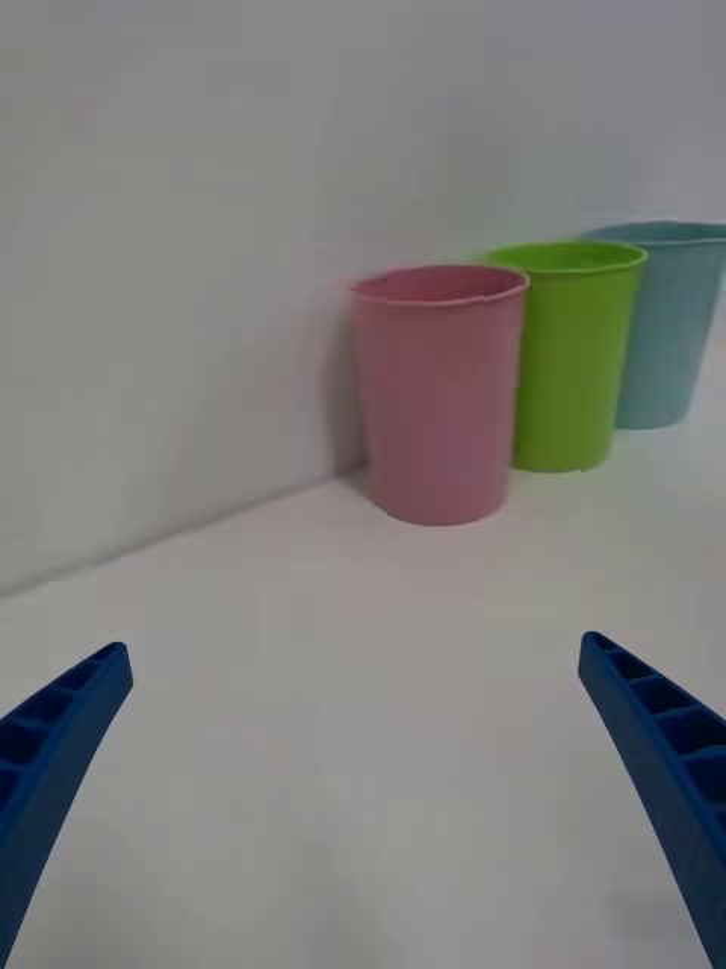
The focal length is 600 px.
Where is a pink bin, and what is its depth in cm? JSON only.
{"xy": [439, 371], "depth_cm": 51.5}
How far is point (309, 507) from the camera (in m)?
0.646
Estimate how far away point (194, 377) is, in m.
0.564
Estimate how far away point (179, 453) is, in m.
0.585
